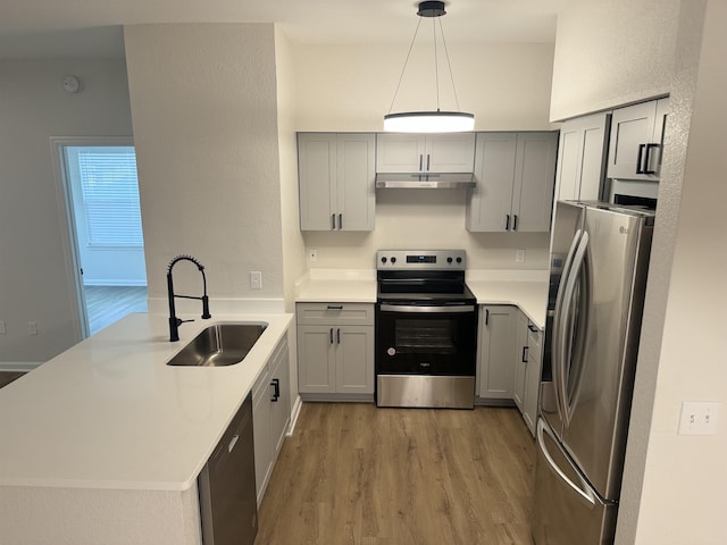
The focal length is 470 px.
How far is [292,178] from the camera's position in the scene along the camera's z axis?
11.3ft

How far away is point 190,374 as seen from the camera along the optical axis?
2.19 metres

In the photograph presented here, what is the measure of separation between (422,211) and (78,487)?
315 cm

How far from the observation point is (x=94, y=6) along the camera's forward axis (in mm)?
2494

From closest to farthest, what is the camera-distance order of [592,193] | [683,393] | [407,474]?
1. [683,393]
2. [592,193]
3. [407,474]

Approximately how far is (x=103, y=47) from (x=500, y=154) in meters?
3.02

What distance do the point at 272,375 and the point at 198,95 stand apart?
176 centimetres

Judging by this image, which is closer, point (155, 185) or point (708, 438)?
point (708, 438)

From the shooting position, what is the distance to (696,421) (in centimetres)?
150

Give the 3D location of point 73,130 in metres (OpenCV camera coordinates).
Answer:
(-2.43, -1.19, 3.90)

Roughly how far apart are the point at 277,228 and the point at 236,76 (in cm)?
96

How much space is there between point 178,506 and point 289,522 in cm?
118

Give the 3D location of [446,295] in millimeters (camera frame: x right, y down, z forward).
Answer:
(650, 181, 3627)

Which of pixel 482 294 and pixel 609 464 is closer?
pixel 609 464

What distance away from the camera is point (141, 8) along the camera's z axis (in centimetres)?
254

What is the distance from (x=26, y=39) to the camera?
3.14m

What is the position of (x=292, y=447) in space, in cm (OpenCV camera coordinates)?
(-49, 120, 319)

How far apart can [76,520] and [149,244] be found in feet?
6.28

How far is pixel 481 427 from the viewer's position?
3457mm

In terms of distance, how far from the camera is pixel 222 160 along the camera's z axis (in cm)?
297

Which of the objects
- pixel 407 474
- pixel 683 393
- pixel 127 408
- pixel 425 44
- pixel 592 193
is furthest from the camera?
pixel 425 44

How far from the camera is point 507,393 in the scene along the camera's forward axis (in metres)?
3.65

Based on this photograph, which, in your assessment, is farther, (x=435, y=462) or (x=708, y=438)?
(x=435, y=462)
